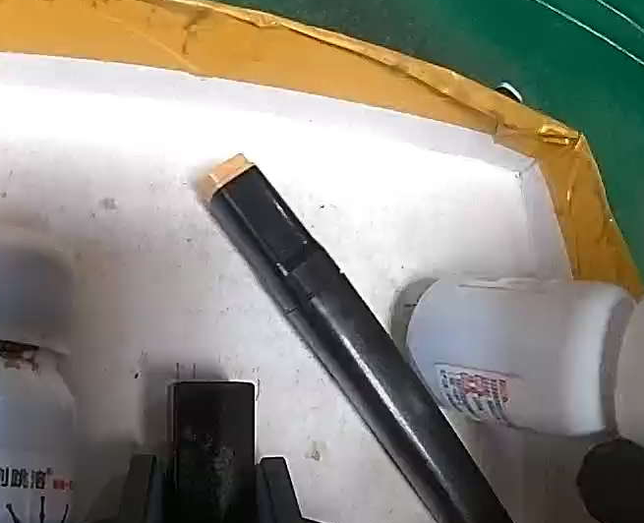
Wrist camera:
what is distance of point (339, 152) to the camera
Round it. About 6 in from the camera.
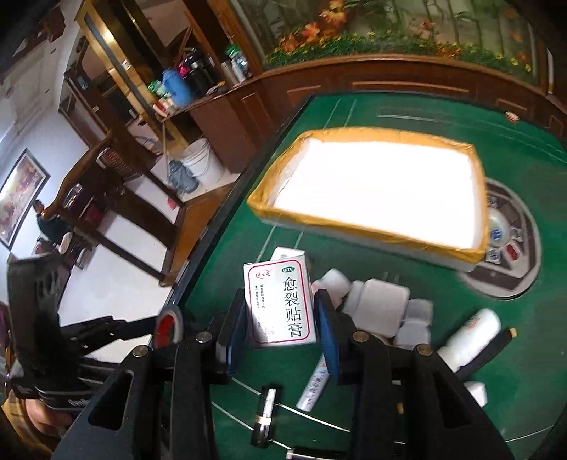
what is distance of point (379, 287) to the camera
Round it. About 7 in from the camera.
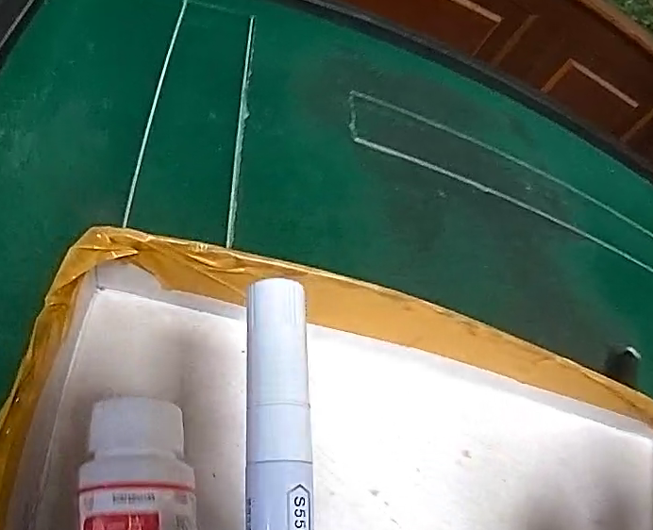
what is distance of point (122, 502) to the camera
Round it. About 5 in from the camera.
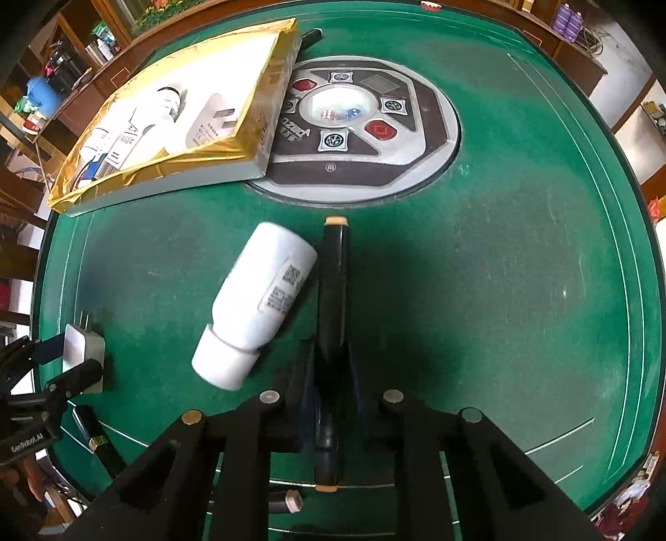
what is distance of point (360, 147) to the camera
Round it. About 6 in from the camera.
